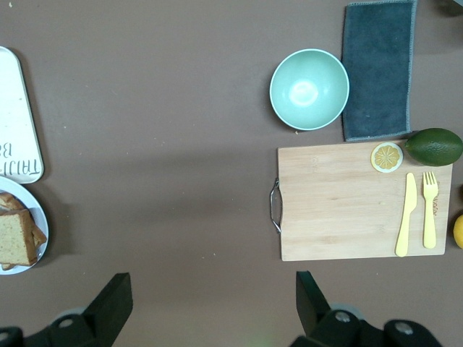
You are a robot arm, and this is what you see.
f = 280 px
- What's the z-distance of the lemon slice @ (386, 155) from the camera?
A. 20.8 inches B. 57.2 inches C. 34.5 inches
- A
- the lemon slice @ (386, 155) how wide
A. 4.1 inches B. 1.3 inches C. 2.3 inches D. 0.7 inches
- C
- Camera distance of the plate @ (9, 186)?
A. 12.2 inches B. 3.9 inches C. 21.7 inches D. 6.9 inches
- C
